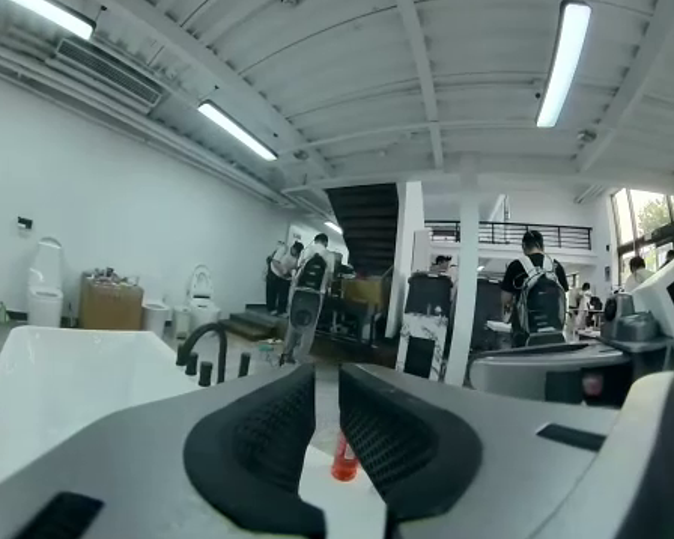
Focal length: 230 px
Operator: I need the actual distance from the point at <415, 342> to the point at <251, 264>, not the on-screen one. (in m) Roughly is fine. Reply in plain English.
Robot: Somewhere around 4.1 m.
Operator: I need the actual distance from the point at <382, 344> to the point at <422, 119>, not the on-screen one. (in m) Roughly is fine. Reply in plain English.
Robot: Somewhere around 3.5 m.
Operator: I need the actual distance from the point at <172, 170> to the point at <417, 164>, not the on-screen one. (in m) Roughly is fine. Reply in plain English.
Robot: Somewhere around 4.3 m.
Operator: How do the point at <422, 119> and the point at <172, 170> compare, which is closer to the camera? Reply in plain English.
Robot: the point at <422, 119>
